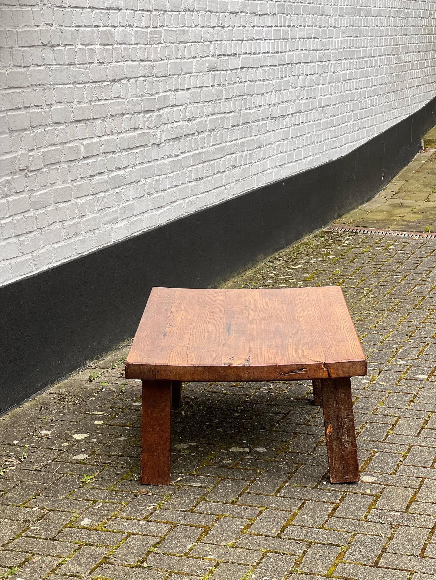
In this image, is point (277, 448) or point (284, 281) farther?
point (284, 281)

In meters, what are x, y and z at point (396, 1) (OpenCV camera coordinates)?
(2.56, -4.15, 11.55)

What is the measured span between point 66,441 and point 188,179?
2.83 m

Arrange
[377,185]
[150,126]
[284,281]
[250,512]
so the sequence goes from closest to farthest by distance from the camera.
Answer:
[250,512] → [150,126] → [284,281] → [377,185]

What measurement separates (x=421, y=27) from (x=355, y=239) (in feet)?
19.9

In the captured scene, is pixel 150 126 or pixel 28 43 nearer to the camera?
pixel 28 43

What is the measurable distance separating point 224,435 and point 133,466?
0.57 metres

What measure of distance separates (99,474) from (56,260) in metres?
1.56

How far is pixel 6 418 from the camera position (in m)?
4.58

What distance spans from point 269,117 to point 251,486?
487 cm

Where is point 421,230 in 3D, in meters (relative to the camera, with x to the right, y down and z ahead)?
(2.30, -0.67, 9.10)

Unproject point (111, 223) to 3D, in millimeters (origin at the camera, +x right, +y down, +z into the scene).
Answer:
(-730, -458, 5516)

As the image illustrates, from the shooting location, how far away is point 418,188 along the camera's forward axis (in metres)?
11.4

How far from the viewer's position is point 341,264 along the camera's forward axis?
25.7 feet

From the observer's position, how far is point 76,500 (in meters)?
3.67

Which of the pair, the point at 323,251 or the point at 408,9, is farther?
the point at 408,9

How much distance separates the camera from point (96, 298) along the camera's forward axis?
211 inches

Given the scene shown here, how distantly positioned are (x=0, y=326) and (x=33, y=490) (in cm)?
106

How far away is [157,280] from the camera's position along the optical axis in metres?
6.11

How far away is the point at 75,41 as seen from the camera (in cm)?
493

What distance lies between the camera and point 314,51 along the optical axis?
28.9ft

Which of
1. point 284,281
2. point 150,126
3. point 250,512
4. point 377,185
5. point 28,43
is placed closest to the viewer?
point 250,512

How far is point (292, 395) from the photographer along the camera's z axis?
4863mm
